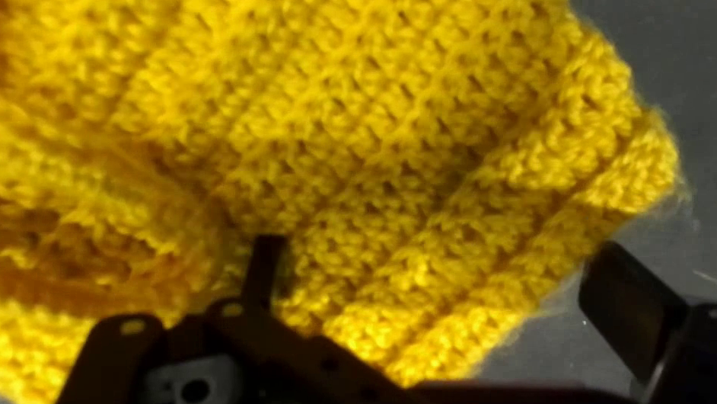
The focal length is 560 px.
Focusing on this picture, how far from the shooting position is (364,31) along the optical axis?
134mm

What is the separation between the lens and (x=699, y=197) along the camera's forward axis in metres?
0.184

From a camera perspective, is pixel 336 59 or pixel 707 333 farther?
pixel 336 59

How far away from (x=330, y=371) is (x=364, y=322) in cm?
6.0

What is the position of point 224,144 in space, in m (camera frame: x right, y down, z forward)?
(-0.033, -0.014, 0.137)

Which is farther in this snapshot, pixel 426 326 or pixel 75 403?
pixel 426 326

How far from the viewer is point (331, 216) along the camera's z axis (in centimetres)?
14.4

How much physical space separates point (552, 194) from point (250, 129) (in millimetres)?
79

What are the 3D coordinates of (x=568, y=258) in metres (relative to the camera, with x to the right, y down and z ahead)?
(0.054, 0.015, 0.148)

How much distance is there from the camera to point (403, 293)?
14.8cm

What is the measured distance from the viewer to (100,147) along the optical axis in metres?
0.126

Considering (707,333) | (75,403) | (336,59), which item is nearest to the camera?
(75,403)

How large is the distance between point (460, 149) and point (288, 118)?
4.5 cm

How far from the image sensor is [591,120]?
0.459ft

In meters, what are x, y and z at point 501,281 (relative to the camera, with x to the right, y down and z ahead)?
(0.038, 0.021, 0.149)

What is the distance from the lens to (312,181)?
0.142 meters

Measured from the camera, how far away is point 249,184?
0.460ft

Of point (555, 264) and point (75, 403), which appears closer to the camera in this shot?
point (75, 403)

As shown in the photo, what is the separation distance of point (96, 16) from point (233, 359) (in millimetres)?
79

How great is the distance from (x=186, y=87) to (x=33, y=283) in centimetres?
5.7

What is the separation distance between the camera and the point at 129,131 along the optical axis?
0.430 feet

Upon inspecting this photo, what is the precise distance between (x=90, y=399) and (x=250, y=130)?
0.235ft

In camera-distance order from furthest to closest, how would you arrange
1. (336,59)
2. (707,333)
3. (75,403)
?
1. (336,59)
2. (707,333)
3. (75,403)
